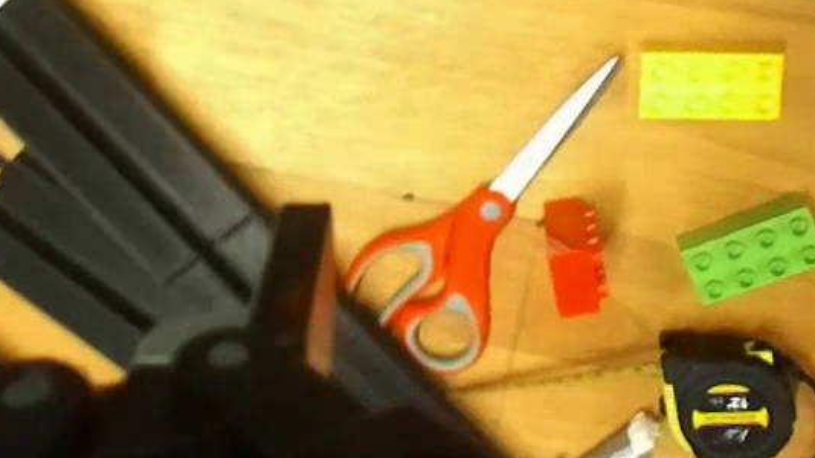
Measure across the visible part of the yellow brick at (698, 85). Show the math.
Real size ≈ 6.5 cm
Endpoints: (638, 84), (781, 87)
Size in the image = sqrt((781 - 638)^2 + (87 - 84)^2) = 143 px
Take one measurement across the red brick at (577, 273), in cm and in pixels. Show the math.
Real size ≈ 5.6 cm
Endpoints: (567, 199), (584, 316)
Size in the image = sqrt((584 - 567)^2 + (316 - 199)^2) = 118 px
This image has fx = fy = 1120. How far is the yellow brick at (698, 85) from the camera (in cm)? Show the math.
Depth = focal length * real size / size in the image = 1120 * 6.5 / 143 = 50.9 cm
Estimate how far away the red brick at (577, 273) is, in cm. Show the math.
Depth = focal length * real size / size in the image = 1120 * 5.6 / 118 = 53.2 cm
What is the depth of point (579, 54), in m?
0.54
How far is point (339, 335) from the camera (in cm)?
55.4
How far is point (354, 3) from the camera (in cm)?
53.8
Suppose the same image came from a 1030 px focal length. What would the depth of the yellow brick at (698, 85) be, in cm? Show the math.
Depth = focal length * real size / size in the image = 1030 * 6.5 / 143 = 46.8 cm
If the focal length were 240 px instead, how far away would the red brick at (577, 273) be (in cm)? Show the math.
Depth = focal length * real size / size in the image = 240 * 5.6 / 118 = 11.4 cm
